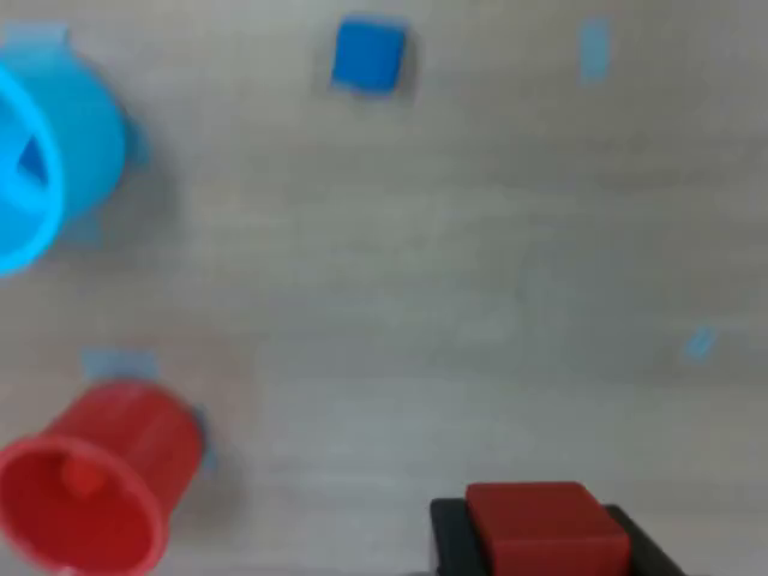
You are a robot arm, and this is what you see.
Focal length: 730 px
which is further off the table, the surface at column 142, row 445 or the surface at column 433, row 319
the surface at column 142, row 445
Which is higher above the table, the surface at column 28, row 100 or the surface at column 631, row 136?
the surface at column 28, row 100
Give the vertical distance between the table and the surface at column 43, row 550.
0.069 m
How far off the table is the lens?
0.334 m
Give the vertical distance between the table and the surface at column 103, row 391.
0.015 m
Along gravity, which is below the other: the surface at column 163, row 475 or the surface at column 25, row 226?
the surface at column 25, row 226
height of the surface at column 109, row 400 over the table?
0.027 m
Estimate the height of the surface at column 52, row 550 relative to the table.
0.066 m
